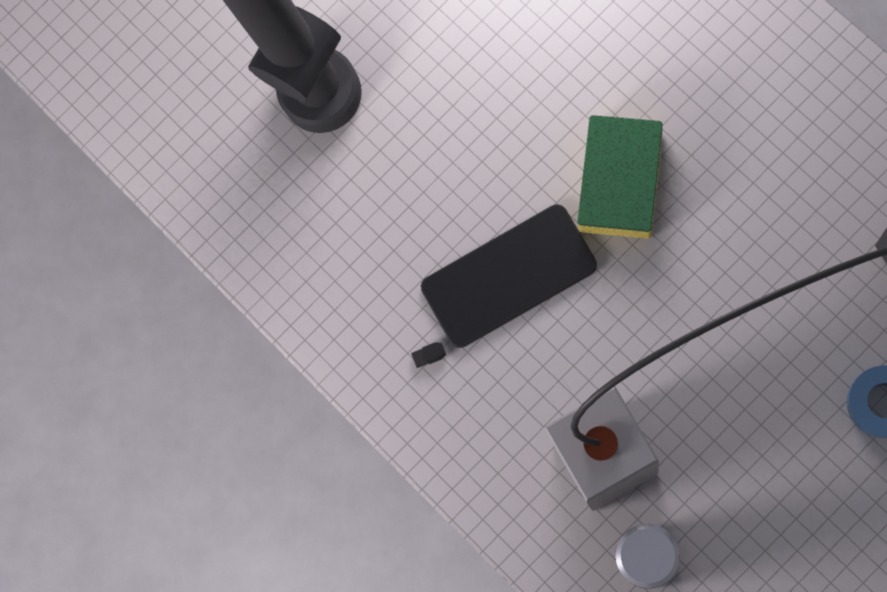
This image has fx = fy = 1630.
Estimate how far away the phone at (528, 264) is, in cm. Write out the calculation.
Real size ≈ 15.6 cm
Edge pixels: (436, 317), (580, 235)
Size in pixels = √((580 − 436)² + (317 − 235)²) = 166 px
Distance from the camera = focal length × real size / size in pixels = 1630 × 15.6 / 166 = 153.2 cm
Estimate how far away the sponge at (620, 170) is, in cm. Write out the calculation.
Real size ≈ 11.1 cm
Edge pixels: (613, 235), (626, 117)
Size in pixels = √((626 − 613)² + (235 − 117)²) = 119 px
Distance from the camera = focal length × real size / size in pixels = 1630 × 11.1 / 119 = 152.0 cm
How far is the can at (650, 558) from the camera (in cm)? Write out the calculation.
Real size ≈ 5.3 cm
Edge pixels: (625, 533), (670, 579)
Size in pixels = √((670 − 625)² + (579 − 533)²) = 64 px
Distance from the camera = focal length × real size / size in pixels = 1630 × 5.3 / 64 = 135.0 cm
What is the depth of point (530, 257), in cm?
154.6
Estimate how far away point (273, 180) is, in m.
1.600
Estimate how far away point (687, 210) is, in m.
1.544
